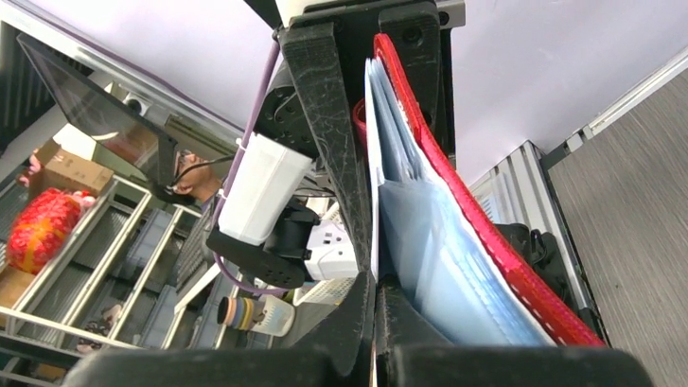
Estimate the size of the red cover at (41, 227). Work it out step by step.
True size ≈ 66.1 cm
Edge pixels: (16, 267), (64, 193)
Size in the image = √((64 − 16)² + (267 − 193)²) = 88 px
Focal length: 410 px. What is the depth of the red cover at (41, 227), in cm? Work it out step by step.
Distance from the camera = focal length × true size / size in the image = 410 × 66.1 / 88 = 308.0 cm
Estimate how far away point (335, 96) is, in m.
0.167
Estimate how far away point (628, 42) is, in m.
0.586
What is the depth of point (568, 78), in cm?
63.2
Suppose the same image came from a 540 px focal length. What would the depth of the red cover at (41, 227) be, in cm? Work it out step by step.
Distance from the camera = focal length × true size / size in the image = 540 × 66.1 / 88 = 405.6 cm
